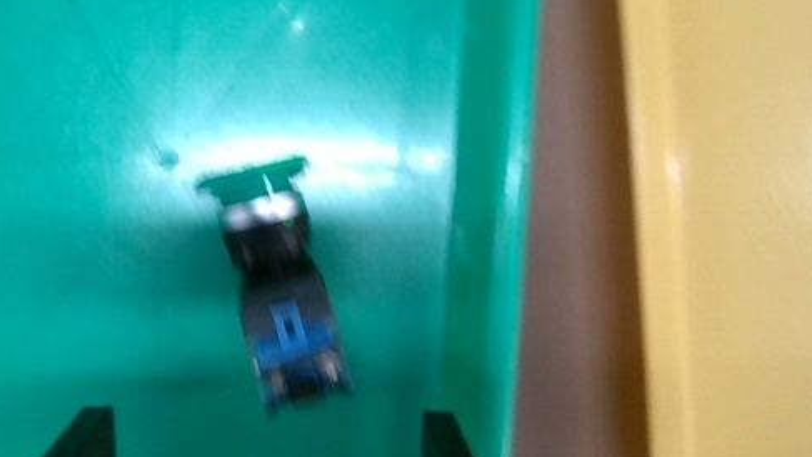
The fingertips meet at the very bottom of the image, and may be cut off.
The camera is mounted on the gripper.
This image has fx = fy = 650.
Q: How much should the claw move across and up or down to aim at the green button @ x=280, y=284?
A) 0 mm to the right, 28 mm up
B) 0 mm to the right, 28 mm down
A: A) 0 mm to the right, 28 mm up
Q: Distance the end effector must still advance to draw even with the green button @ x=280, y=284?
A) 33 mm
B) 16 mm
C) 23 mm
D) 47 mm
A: D) 47 mm
